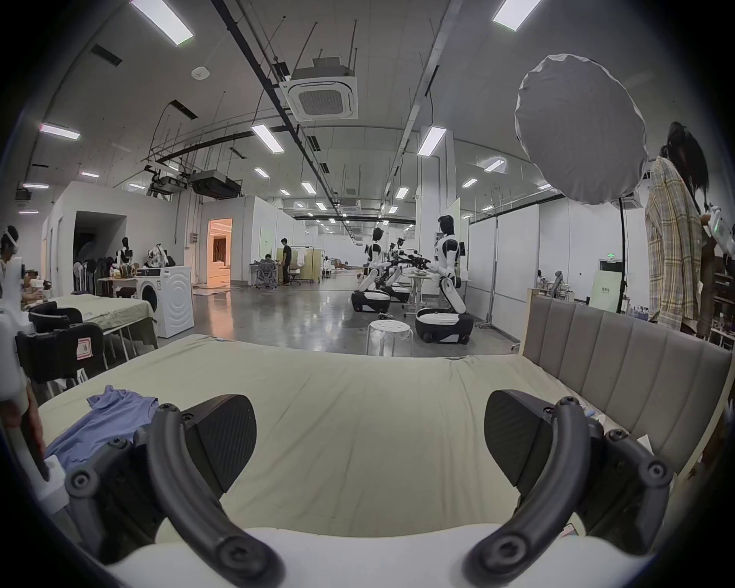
camera to the surface at x=297, y=255 distance pls
Use m.
Answer: 7.65 m
Which of the surface at x=387, y=273 and the surface at x=211, y=261 is the camera farther from?
Answer: the surface at x=211, y=261
The surface at x=306, y=417 — depth (m)?
Answer: 0.56 m
Which is nearer in depth, the surface at x=421, y=109 or the surface at x=435, y=268?
Answer: the surface at x=435, y=268
How far does the camera sit from the surface at x=364, y=334 (m)?
Answer: 2.89 m
Let me check the distance from the surface at x=421, y=109 to the surface at x=211, y=261. Use m.
Answer: 8.39 m
Please determine how far apart the surface at x=297, y=255 and the surface at x=387, y=273 are. Use m.
Answer: 3.88 m
